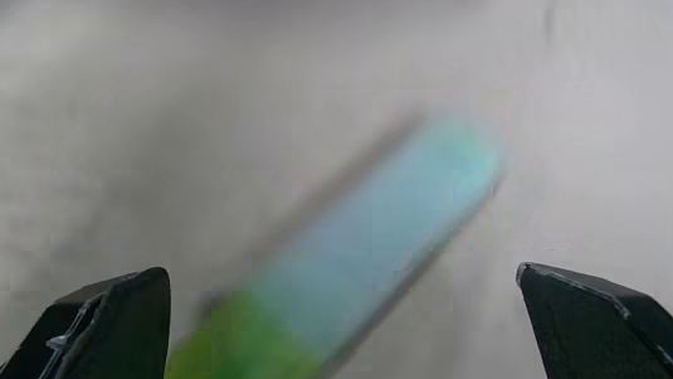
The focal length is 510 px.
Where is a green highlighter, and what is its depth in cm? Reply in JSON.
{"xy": [268, 344], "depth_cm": 11.0}
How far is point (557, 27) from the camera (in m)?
0.173
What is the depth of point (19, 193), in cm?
13.8
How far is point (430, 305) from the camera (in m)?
0.121
